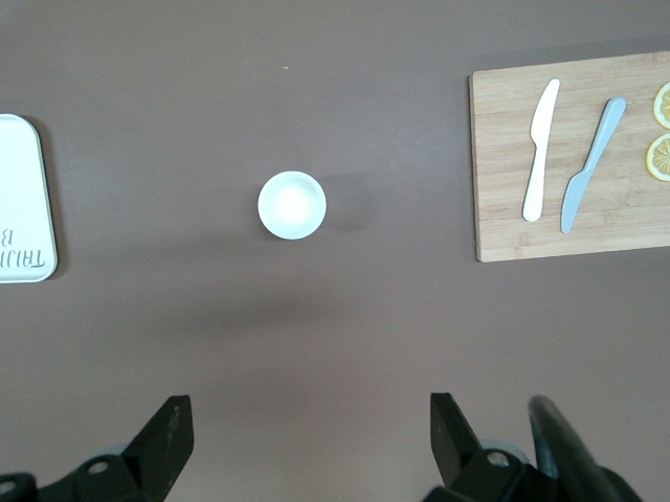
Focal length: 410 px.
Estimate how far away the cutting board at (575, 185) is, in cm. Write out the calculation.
Physical span ≈ 23.8 cm
Endpoints: (568, 62), (579, 253)
Apparent span = sqrt((579 - 568)^2 + (253 - 62)^2) = 191 px
Depth = focal length * physical span / apparent span = 410 * 23.8 / 191 = 51.1 cm
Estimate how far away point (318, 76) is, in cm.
50.6
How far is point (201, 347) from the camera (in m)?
0.567
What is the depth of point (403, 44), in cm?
49.8
